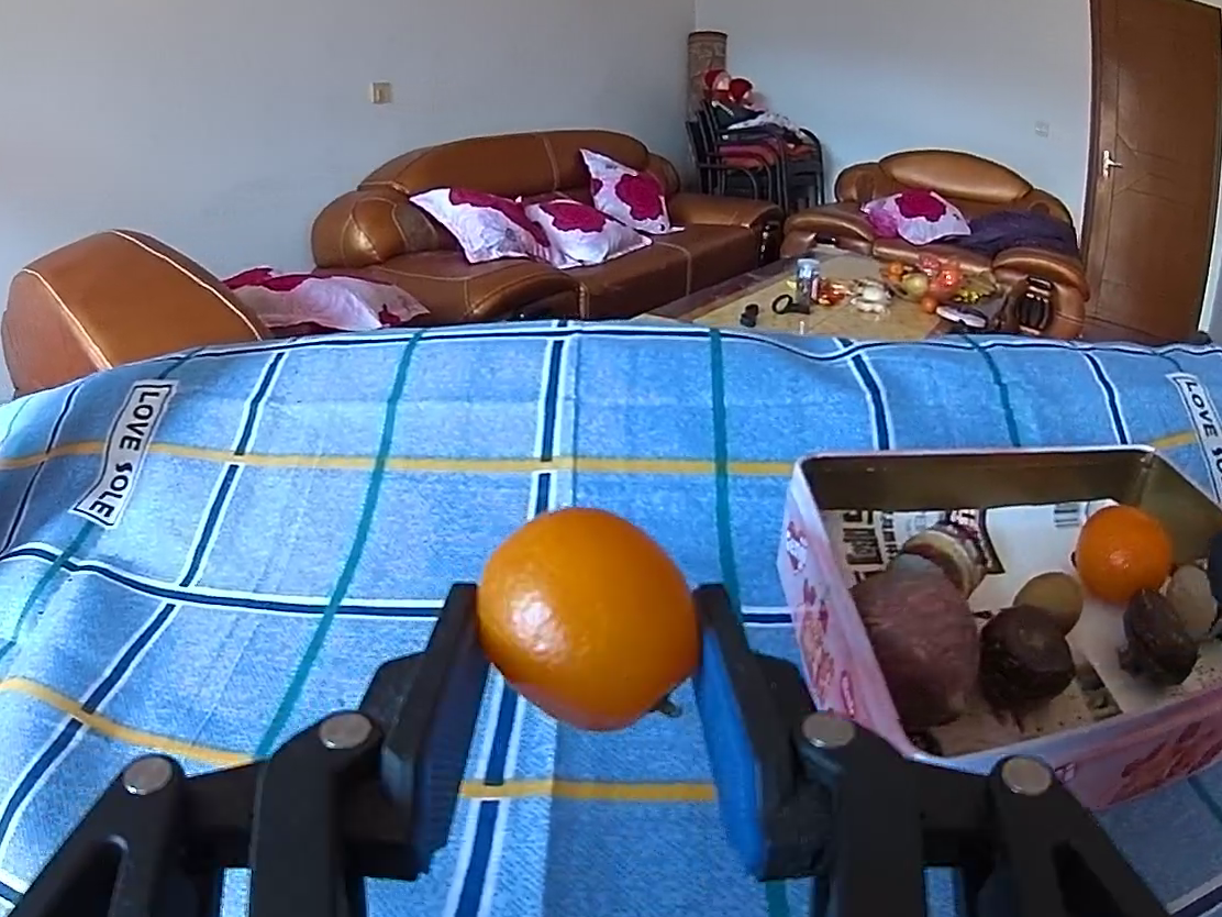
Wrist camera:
The width of the orange near (585,606) is 3.7 centimeters.
The pink tin box near (1110,760) is at a depth of 12.4 centimeters.
The distance between the lens and the orange near (585,606) is 10.0 centimeters.
